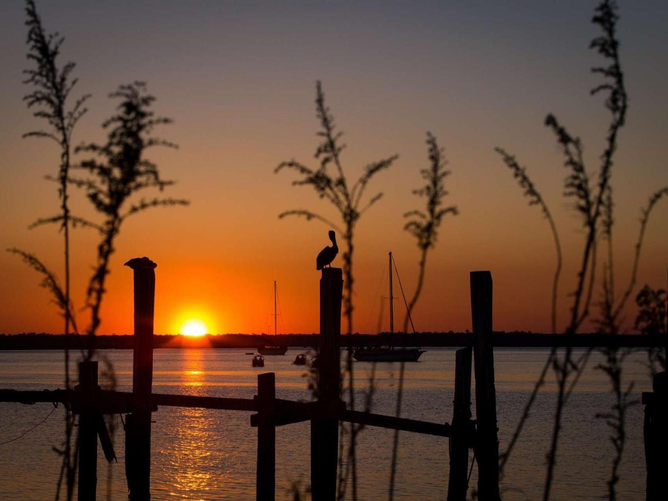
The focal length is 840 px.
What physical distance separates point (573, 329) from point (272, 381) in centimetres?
335

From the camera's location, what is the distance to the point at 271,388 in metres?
7.32

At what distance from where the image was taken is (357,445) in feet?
112

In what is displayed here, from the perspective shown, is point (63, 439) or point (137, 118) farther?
point (63, 439)

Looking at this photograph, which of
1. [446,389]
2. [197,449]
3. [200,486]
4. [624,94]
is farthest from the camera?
[446,389]

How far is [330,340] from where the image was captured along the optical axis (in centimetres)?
760

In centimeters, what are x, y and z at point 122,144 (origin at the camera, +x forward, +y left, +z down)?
(551, 139, -69)

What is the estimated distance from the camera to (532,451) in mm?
33533

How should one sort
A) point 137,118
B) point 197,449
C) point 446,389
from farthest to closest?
point 446,389 → point 197,449 → point 137,118

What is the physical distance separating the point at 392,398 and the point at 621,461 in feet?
106

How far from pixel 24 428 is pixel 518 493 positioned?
2705cm

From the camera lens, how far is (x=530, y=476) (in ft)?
89.9

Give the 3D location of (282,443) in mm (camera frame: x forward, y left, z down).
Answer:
(33906, 2071, 7803)

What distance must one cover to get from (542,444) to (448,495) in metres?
26.5

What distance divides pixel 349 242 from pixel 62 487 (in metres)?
20.3

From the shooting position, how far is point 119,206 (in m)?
5.34

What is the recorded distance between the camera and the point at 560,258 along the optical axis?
14.1 ft

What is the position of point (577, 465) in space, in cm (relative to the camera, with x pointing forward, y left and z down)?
(2989, -868, 766)

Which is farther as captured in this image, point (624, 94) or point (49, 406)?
point (49, 406)

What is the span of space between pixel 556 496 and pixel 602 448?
1085 cm

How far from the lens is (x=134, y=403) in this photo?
8.08 meters

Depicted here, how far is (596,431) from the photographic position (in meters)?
40.4

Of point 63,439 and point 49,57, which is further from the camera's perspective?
point 63,439
